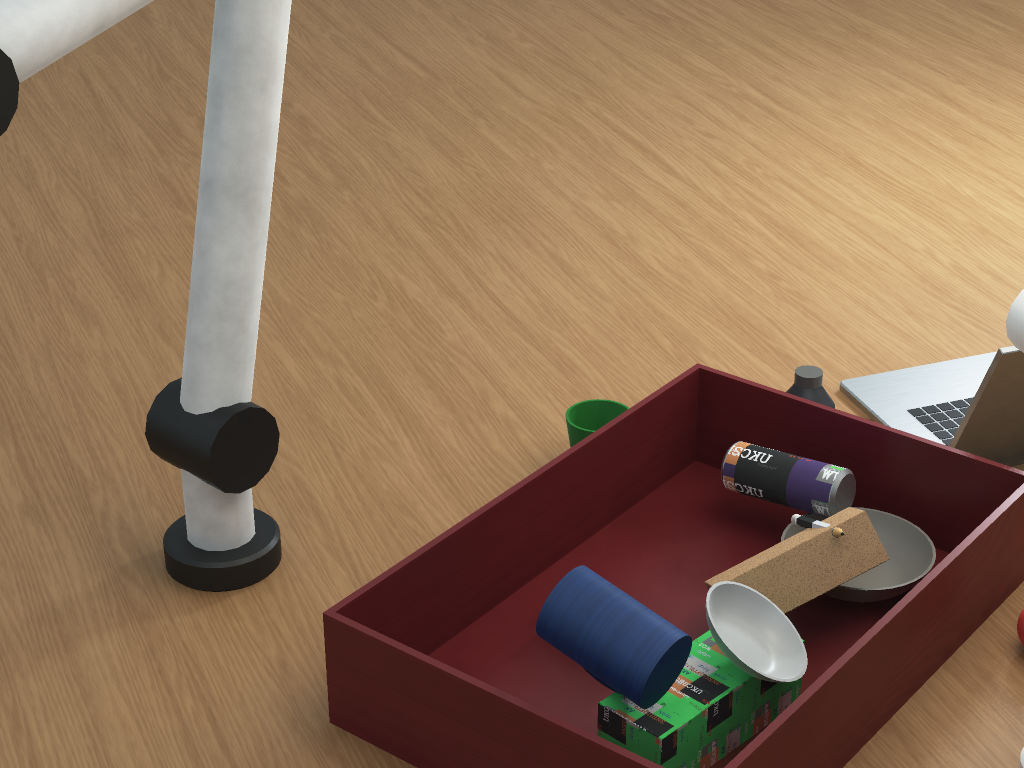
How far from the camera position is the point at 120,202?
283.3 centimetres

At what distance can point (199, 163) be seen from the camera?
9.743 ft

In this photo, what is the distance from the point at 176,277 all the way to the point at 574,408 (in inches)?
28.91

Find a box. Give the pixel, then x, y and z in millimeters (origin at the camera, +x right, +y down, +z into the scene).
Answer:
(811,561), at (281, 166, 1803)

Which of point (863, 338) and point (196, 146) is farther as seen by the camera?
point (196, 146)

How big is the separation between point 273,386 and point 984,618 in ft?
2.95

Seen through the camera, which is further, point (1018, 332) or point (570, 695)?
point (570, 695)

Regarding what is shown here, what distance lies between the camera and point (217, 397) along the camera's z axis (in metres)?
1.86

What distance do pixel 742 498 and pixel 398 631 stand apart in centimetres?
47.6

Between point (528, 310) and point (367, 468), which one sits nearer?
point (367, 468)

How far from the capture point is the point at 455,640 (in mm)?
1851

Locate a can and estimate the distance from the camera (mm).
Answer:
(787, 479), 1960 mm

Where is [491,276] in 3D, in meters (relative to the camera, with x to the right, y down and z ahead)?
(-0.028, -0.145, 2.596)

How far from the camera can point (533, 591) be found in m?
1.92

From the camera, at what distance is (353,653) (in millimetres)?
1684

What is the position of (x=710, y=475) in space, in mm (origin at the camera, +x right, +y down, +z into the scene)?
(219, 101, 2123)

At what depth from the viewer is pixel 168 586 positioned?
194.2 cm

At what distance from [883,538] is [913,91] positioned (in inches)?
57.40

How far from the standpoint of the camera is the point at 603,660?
1.58 m
